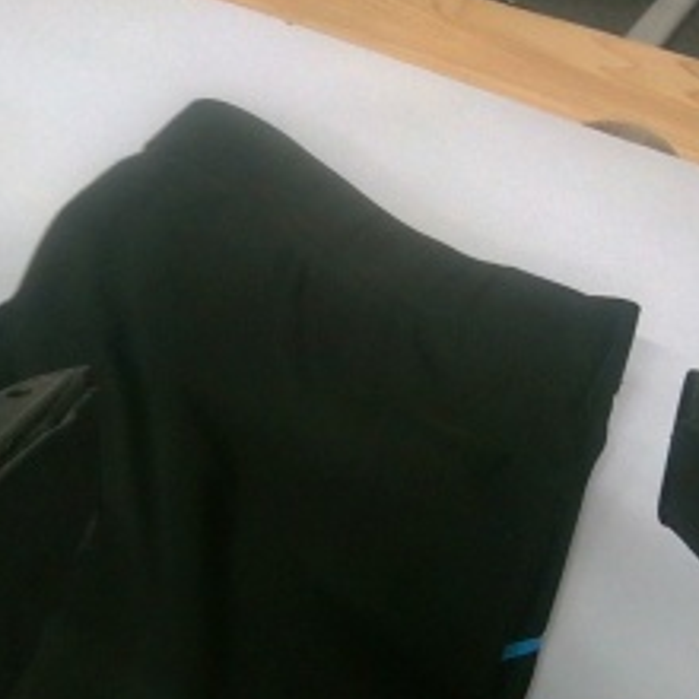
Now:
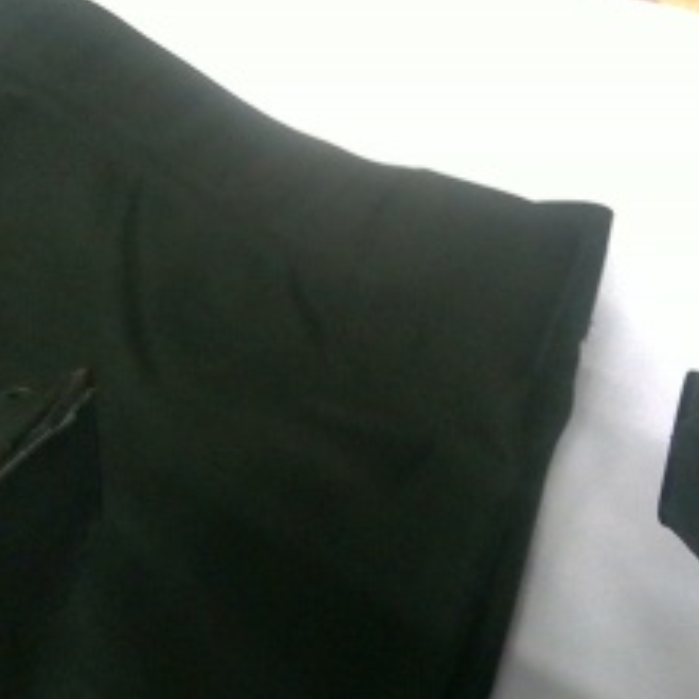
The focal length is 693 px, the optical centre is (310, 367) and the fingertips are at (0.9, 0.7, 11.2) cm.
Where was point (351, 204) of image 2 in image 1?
[458, 287]
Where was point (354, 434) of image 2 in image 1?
[454, 453]
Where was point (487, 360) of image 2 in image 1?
[551, 400]
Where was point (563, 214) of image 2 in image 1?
[606, 305]
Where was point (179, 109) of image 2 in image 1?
[337, 214]
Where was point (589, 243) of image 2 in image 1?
[623, 327]
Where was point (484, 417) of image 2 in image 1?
[548, 440]
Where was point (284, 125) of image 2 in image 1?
[411, 228]
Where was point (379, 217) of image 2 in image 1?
[477, 297]
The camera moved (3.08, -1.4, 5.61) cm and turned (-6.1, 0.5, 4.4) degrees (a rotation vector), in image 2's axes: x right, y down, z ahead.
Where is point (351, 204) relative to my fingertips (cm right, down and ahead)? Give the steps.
Match in image 1: (458, 287)
Lens distortion: small
Corrected for the turn = (458, 287) rotated by (6.1, -0.5, -4.4) degrees = (445, 200)
Disparity in x = 445 − 351 = 94 px
Pixels from centre = 445 − 310 = 135 px
Depth = (focal length × move right − pixels from centre × move ahead) ÷ disparity = (693 × 3.08 − 135 × 5.61) ÷ 94 = (2134.44 − 757.35) ÷ 94 = 1377.09 ÷ 94 = 14.6 cm
Right of the camera = (x − centre x) × depth ÷ focal length = (351 − 310) × 14.6 ÷ 693 = 0.9 cm
Down from the camera = (y − centre y) × depth ÷ focal length = (204 − 367) × 14.6 ÷ 693 = -3.4 cm
From the fingertips = (right, down, depth) − fingertips = (0.9, -3.4, 14.6) − (0.9, 0.7, 11.2) = (0.0, -4.1, 3.4) cm
Is that point where the fingertips would close? no
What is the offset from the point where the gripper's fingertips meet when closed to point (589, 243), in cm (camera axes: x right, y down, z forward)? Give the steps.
Match in image 1: (623, 327)
Lens distortion: small, but the parallax is too slight for a reliable depth
Depth by eye ≈ 12.2 cm
Right of the camera = (x − centre x) × depth ÷ focal length = (589 − 310) × 12.2 ÷ 693 = 4.9 cm
Down from the camera = (y − centre y) × depth ÷ focal length = (243 − 367) × 12.2 ÷ 693 = -2.2 cm
From the fingertips = (right, down, depth) − fingertips = (4.9, -2.2, 12.2) − (0.9, 0.7, 11.2) = (4.0, -2.9, 1.0) cm
Is that point where the fingertips would close? no
